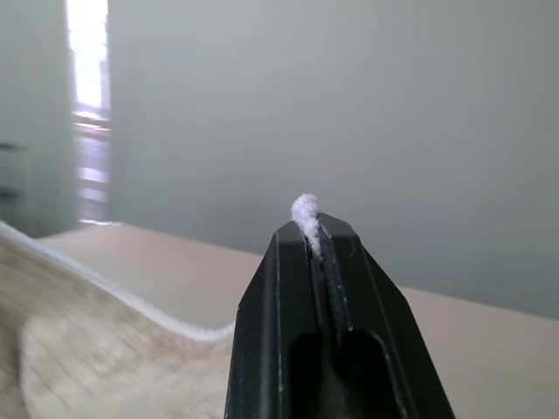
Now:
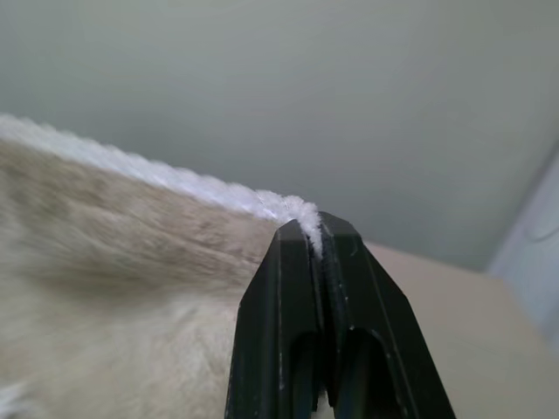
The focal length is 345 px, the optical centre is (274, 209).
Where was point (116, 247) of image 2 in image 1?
hidden
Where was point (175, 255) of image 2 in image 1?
hidden
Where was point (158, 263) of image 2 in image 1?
hidden
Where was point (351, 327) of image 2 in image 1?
on the gripper
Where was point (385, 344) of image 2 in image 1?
on the gripper
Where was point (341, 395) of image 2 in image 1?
on the gripper
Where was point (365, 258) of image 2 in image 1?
on the gripper
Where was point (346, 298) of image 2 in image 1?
on the gripper
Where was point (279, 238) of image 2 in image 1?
on the gripper
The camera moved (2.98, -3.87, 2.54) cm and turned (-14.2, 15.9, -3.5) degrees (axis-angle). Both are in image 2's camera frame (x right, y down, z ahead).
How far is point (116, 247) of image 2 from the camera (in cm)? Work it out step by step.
Match in image 1: hidden, so can't triangulate
Depth by eye: about 13.0 cm
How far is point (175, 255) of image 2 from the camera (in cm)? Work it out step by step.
Match in image 1: hidden, so can't triangulate
Depth by eye: about 12.4 cm
